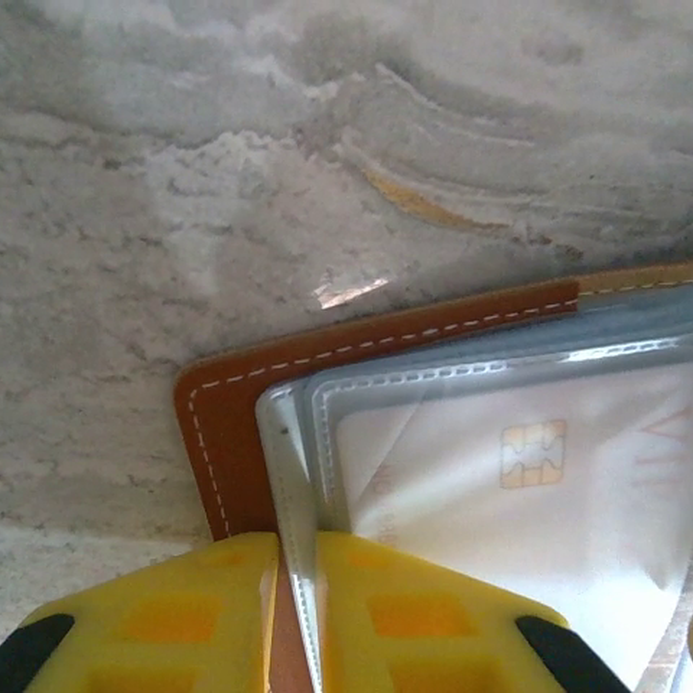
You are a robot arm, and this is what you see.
lateral correction for the whitish-pink credit card at 536,490 = right
the card holder at 233,417 alignment move from the gripper axis = 0.3 inches left, 1.2 inches up
Up/down to aim the fingers at the whitish-pink credit card at 536,490 (camera frame) = up
